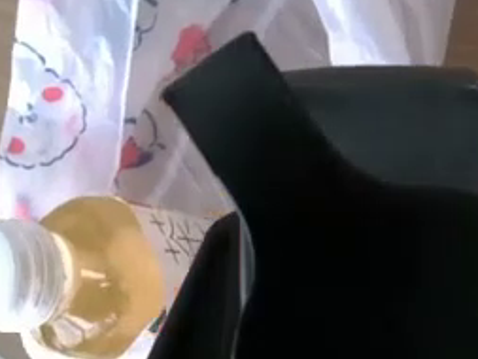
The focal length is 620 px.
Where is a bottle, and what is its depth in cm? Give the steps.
Location: (70, 276)
Edge pixels: (53, 351), (90, 196)
Size in the image = √((90 - 53)² + (351 - 196)²) = 159 px
True size ≈ 6.3 cm
Depth = focal length · true size / size in the image = 620 · 6.3 / 159 = 24.6 cm
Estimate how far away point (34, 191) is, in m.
0.352
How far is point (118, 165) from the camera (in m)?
0.366
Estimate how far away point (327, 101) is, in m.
0.096
